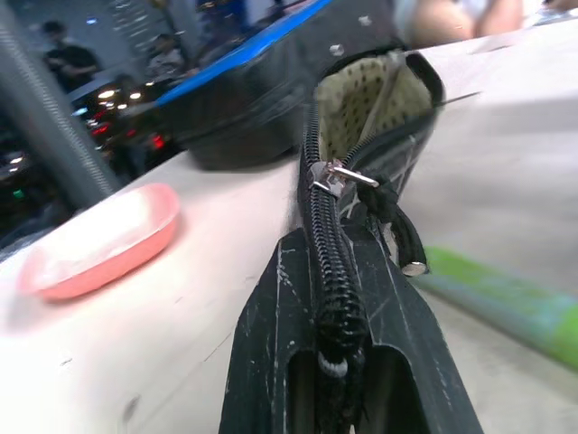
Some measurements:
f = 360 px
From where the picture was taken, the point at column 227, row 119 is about 38.0 centimeters away.
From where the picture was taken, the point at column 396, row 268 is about 7.0 centimeters away.
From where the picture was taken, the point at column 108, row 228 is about 36.7 centimeters away.
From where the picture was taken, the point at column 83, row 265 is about 33.3 centimeters away.
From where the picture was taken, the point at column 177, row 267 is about 30.0 centimeters away.
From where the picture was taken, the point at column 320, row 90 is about 13.7 centimeters away.
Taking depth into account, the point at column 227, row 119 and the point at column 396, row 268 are 34.2 centimeters apart.
